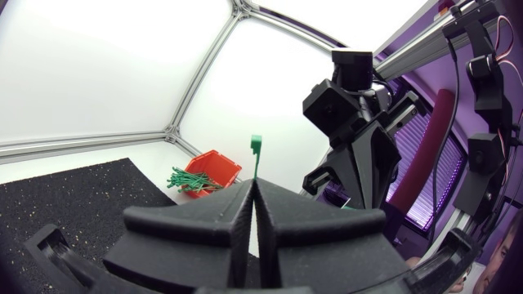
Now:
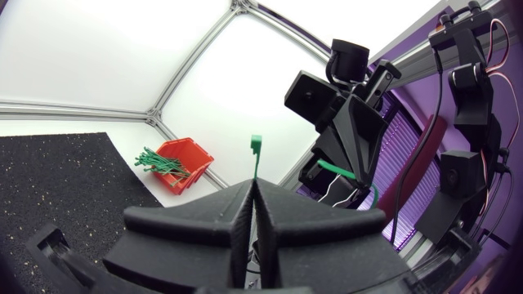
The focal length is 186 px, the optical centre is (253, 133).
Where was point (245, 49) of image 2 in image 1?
[255, 53]
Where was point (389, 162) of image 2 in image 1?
[406, 144]
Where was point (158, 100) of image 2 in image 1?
[174, 116]
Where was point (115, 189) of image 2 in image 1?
hidden
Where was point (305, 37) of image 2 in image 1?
[312, 33]
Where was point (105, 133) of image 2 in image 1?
[127, 159]
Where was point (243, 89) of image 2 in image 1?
[260, 93]
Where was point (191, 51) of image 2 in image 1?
[200, 63]
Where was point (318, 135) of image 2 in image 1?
hidden
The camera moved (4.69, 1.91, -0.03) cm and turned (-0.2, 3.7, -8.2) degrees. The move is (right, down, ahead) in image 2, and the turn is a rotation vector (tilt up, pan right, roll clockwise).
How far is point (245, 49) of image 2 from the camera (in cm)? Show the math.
Same point in image 1: (255, 53)
Lens distortion: too large to triangulate
Depth ~ 79.6 cm
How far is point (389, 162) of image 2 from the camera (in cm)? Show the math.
Same point in image 1: (406, 144)
Lens distortion: too large to triangulate
Depth ~ 215.4 cm
